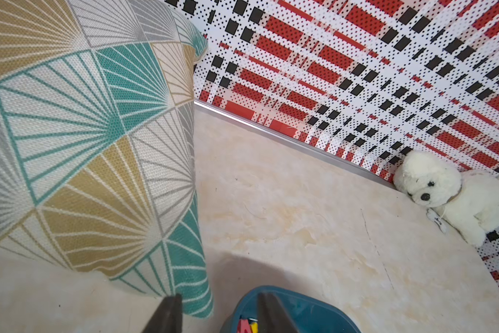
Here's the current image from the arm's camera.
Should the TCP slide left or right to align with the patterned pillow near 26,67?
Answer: Left.
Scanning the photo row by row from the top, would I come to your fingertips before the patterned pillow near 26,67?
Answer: No.
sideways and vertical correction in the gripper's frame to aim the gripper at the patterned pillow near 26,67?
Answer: 12.6 cm to the left, 6.9 cm up.
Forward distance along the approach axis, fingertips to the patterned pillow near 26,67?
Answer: 11.1 cm.
